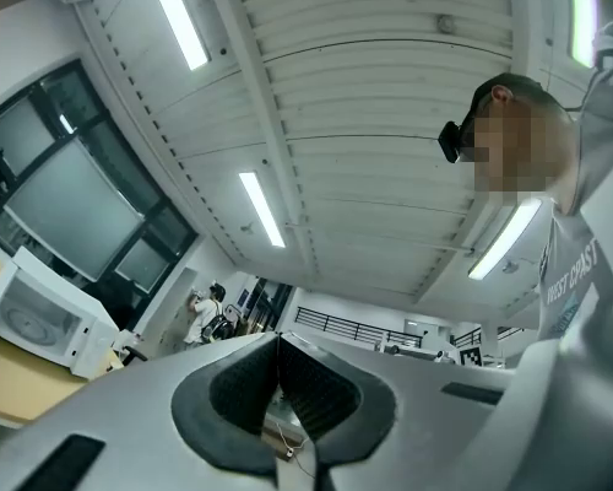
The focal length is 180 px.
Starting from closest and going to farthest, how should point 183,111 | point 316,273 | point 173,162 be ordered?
point 183,111 < point 173,162 < point 316,273

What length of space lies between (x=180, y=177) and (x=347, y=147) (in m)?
2.579

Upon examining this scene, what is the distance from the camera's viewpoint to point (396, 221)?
6.863ft

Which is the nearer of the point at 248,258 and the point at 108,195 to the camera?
the point at 108,195

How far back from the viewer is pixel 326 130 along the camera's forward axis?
152.6 centimetres

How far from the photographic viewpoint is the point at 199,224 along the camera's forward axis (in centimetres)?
307.9

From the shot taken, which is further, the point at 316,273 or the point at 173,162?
the point at 316,273

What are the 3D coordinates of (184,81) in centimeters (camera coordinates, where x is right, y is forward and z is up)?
(-123.7, 131.3, 178.7)

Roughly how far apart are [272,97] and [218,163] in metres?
1.265

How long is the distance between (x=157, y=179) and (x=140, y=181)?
0.289 m

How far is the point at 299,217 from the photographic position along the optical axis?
93.72 inches

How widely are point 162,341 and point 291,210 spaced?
275.9cm

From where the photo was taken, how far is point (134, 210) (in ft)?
7.025

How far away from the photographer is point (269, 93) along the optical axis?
1.297 meters

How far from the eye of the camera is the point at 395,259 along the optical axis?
102.90 inches

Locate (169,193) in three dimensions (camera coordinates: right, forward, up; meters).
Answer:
(-2.322, 2.585, 0.911)

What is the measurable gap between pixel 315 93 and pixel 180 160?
2316mm

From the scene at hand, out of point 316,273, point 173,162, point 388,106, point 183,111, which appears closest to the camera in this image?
point 388,106

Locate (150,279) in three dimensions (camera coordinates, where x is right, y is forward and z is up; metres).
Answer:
(-2.732, 2.549, -0.620)

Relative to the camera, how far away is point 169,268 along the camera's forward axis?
2887mm

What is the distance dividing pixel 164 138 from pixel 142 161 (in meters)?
0.560

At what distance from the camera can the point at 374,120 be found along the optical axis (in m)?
1.339
